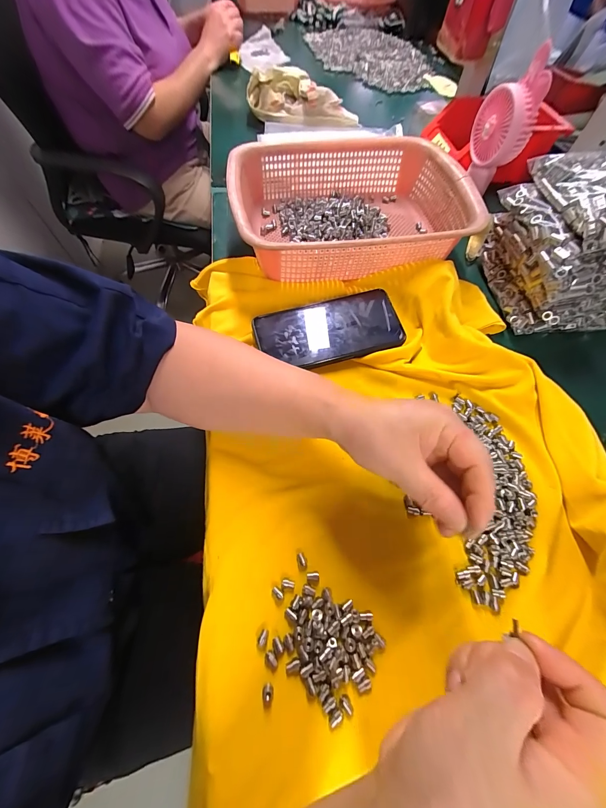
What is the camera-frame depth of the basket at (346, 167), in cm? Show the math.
Opposite edges: (233, 214), (484, 201)
Physical span across the line of sight ~ 32.7 cm
Span in the image = sqrt((484 - 233)**2 + (214 - 201)**2) = 251 px
Focal length ~ 300 px
Depth = focal length * physical span / span in the image = 300 * 32.7 / 251 = 39.1 cm
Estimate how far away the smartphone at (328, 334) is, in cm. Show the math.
Opposite edges: (258, 348), (398, 316)
Physical span across the line of sight ~ 16.1 cm
Span in the image = sqrt((398 - 258)**2 + (348 - 316)**2) = 144 px
Depth = focal length * physical span / span in the image = 300 * 16.1 / 144 = 33.5 cm
